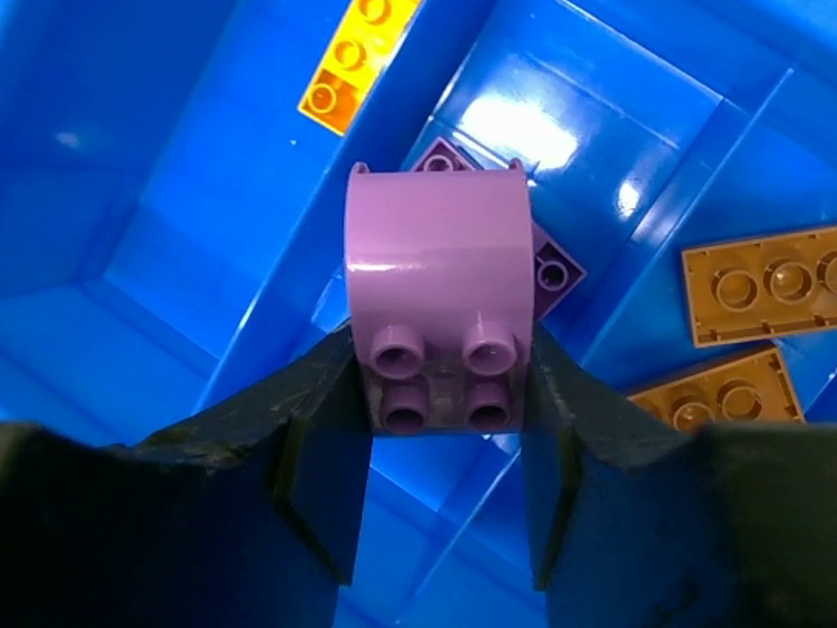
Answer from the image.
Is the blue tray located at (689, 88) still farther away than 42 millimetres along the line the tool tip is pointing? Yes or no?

yes

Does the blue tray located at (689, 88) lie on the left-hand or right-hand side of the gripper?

right

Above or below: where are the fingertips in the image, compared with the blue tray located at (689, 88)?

below

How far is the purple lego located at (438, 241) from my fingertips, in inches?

1.9 inches

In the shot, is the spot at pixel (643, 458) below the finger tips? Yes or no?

yes

